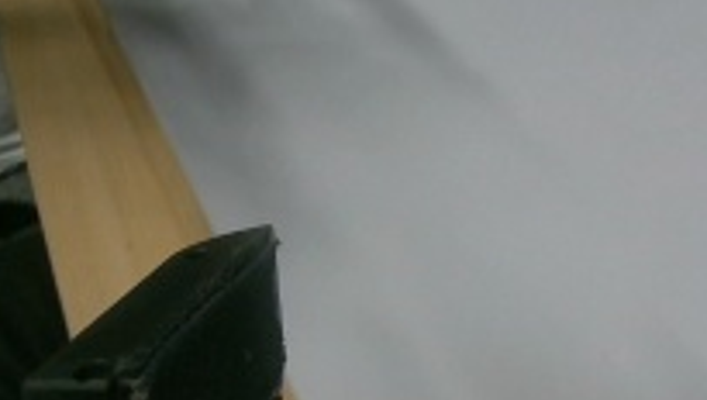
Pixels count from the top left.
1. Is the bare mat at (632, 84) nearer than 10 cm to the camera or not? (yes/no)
No
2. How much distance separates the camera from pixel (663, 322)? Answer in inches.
8.8 in
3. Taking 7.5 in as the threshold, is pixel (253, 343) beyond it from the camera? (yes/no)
No
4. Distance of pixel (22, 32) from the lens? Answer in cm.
42.9 cm
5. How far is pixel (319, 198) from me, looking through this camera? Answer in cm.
28.6 cm
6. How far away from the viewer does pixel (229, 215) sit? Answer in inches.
11.3 in
